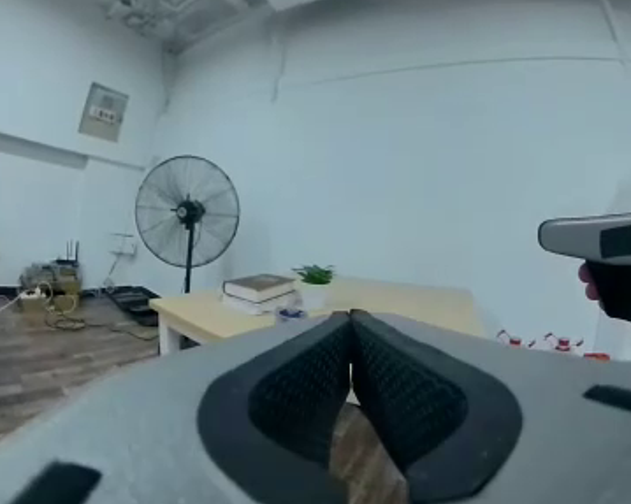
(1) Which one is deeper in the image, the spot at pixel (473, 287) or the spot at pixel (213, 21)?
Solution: the spot at pixel (213, 21)
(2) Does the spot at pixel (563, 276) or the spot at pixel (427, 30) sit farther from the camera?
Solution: the spot at pixel (427, 30)
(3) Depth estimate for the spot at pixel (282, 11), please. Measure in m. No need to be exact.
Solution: around 1.8 metres
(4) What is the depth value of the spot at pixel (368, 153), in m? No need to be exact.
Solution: around 1.6 metres
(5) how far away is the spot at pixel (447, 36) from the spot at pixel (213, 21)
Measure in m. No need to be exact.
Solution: around 2.5 metres
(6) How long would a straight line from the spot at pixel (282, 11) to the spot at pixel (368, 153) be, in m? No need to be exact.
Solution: around 1.7 metres
